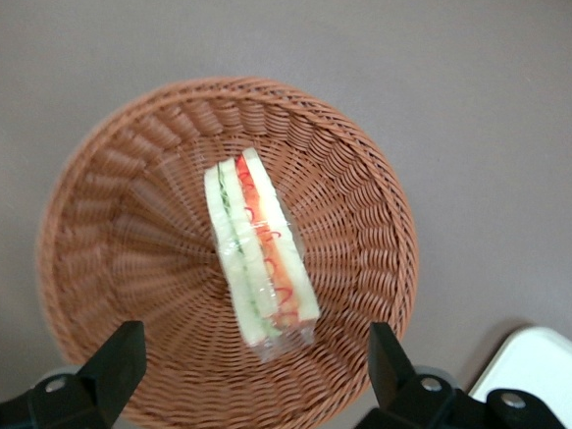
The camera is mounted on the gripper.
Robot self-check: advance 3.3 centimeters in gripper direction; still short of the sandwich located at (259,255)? yep
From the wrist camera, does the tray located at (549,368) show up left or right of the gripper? I'm going with right.
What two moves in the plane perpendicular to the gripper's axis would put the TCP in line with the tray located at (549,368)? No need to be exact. You'd move 0.27 meters right and 0.14 meters down.
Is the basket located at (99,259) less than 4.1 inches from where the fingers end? nope
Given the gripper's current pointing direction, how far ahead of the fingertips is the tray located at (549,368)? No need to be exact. 0.18 meters along the approach axis.
